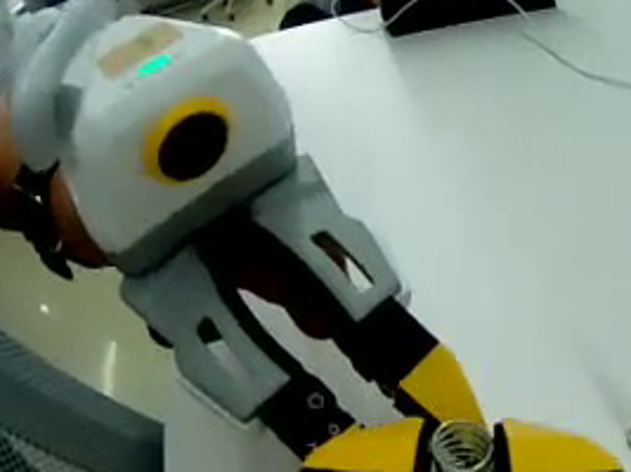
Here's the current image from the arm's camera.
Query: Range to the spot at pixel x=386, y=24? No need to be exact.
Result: Depth: 57cm.
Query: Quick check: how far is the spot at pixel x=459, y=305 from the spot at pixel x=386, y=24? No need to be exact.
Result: Roughly 42cm.
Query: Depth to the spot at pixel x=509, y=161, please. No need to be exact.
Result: Estimated at 34cm.
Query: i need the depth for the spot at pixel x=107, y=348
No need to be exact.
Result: Approximately 151cm.
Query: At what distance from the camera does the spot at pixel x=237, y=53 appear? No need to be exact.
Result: The camera is 12cm from the spot at pixel x=237, y=53.
